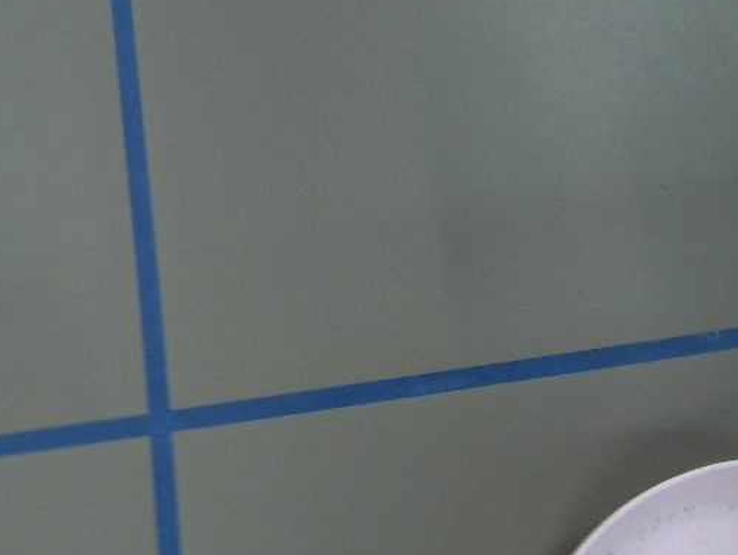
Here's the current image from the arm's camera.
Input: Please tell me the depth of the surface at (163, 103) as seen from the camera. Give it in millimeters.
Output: 294 millimeters.
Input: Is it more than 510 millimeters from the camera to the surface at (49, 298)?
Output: No.
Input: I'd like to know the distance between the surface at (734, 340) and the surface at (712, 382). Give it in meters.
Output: 0.023 meters.
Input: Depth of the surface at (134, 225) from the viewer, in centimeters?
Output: 28.2 centimeters.
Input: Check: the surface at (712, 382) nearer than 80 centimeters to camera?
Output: Yes.
